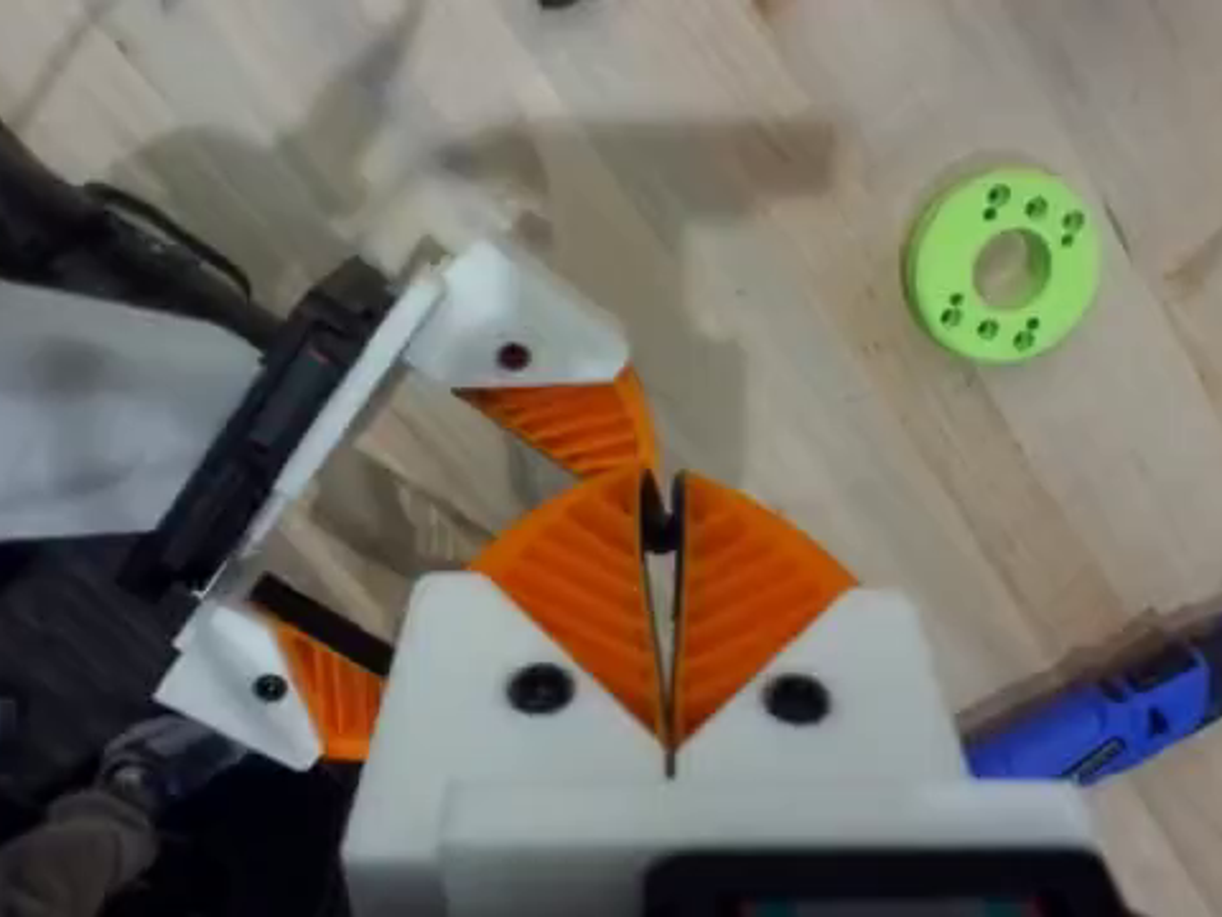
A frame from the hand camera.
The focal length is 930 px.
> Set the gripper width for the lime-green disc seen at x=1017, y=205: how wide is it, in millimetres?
87
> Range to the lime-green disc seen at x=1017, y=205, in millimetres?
415
